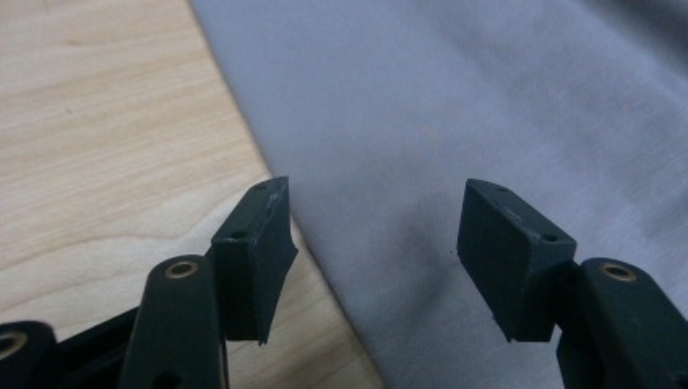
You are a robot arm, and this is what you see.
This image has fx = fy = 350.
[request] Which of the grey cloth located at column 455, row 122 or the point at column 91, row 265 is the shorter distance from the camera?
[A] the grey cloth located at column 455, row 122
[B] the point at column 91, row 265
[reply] B
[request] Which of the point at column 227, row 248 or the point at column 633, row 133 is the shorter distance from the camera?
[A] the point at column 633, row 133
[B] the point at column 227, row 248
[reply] B
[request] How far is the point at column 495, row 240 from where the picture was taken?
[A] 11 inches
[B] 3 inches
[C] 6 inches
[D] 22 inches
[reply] B
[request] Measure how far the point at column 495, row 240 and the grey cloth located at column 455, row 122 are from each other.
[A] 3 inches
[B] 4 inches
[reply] A
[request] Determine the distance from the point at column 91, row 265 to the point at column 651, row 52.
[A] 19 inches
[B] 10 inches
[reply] B
